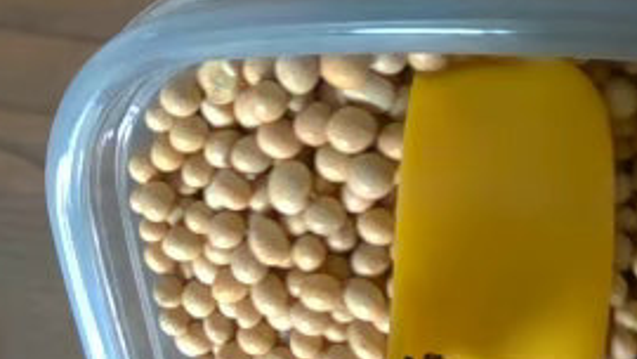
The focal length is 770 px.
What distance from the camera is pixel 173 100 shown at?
13.0 centimetres

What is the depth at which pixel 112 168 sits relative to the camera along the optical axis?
13.2 centimetres

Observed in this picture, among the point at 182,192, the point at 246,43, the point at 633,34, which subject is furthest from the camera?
the point at 182,192

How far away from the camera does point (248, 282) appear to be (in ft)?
0.474

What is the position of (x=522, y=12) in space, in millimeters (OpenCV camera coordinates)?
(24, -20, 89)

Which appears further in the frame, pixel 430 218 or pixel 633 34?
pixel 430 218

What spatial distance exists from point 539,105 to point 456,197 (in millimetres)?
19

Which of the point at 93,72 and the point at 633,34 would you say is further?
the point at 93,72

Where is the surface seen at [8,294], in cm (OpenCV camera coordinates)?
(-10.8, 4.0, 27.4)

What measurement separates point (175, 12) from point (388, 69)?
0.034 metres

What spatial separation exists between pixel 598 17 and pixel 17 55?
0.181 m

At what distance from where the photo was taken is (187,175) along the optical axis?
14.0 centimetres

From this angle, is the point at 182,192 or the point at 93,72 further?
the point at 182,192

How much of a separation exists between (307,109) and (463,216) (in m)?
0.034

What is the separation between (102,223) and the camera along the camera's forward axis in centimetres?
13.6

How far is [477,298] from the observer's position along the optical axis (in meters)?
0.111

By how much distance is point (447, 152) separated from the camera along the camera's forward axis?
4.48 inches

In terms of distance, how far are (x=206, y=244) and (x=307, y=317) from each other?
0.023m

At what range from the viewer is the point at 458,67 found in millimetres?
116

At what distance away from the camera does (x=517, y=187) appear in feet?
0.367

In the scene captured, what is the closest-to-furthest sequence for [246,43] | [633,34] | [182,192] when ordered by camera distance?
[633,34]
[246,43]
[182,192]

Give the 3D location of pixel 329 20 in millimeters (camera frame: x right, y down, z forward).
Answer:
(2, -21, 101)

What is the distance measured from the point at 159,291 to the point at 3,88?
11.5cm
